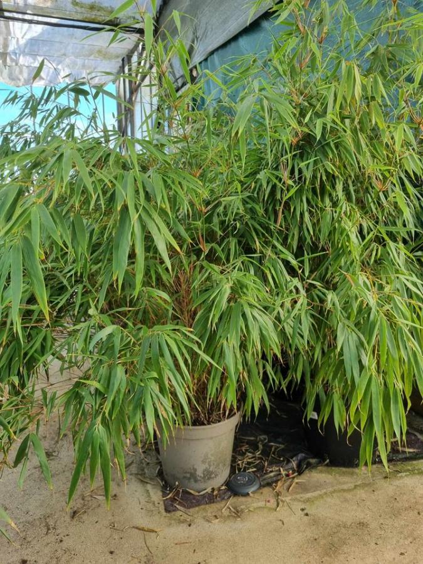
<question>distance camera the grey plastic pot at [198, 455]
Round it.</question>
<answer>approximately 2.0 m</answer>
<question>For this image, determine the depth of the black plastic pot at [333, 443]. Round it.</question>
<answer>approximately 2.2 m</answer>
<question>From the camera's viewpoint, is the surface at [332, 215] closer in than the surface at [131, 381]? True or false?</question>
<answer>false</answer>
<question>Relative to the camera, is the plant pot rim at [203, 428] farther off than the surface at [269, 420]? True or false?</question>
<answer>false</answer>
